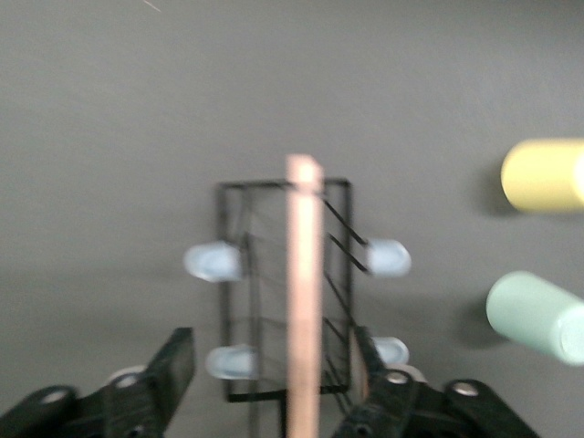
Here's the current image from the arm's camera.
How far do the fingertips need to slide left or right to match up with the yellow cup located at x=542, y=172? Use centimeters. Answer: About 24.8 centimeters right.
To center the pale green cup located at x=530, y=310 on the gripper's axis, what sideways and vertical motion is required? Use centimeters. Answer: It's 23.9 centimeters right and 3.8 centimeters down in the gripper's frame.
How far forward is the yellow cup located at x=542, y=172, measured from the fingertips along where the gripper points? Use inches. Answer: Close to 7.2 inches.
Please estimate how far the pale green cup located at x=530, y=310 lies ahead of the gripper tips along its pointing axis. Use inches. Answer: About 6.8 inches, forward only.
